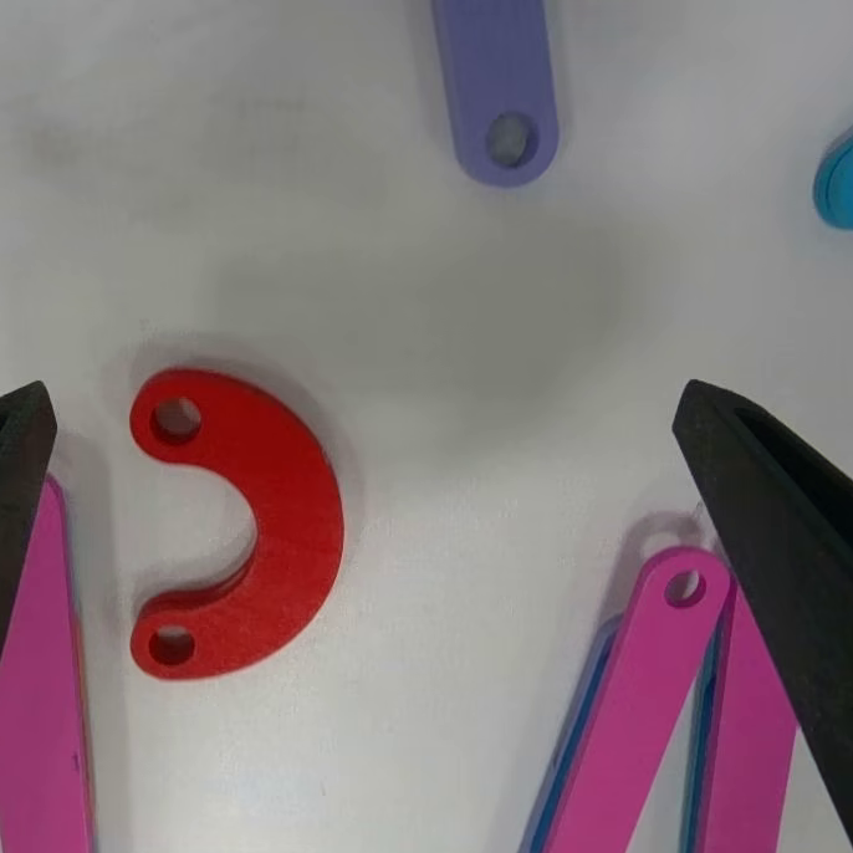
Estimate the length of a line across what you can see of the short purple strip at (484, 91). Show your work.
Real span ≈ 1.9 cm
Edge pixels: (447, 97), (554, 82)
Span in the image = √((554 - 447)² + (97 - 82)²) = 108 px
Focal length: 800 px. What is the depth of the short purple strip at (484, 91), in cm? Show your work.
Depth = focal length × real span / span in the image = 800 × 1.9 / 108 = 14.1 cm
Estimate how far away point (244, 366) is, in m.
0.162
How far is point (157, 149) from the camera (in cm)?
14.8
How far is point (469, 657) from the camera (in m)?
0.188
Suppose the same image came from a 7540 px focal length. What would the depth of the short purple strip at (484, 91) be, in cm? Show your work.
Depth = focal length × real span / span in the image = 7540 × 1.9 / 108 = 132.6 cm
